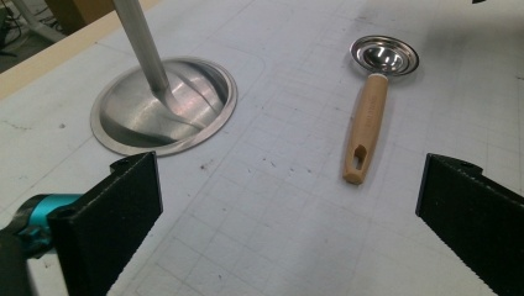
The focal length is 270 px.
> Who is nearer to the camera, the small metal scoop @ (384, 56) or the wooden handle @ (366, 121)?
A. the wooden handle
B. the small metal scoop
A
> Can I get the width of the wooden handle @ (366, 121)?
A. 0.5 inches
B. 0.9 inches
B
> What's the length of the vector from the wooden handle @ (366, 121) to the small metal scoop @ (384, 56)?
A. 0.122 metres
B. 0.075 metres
A
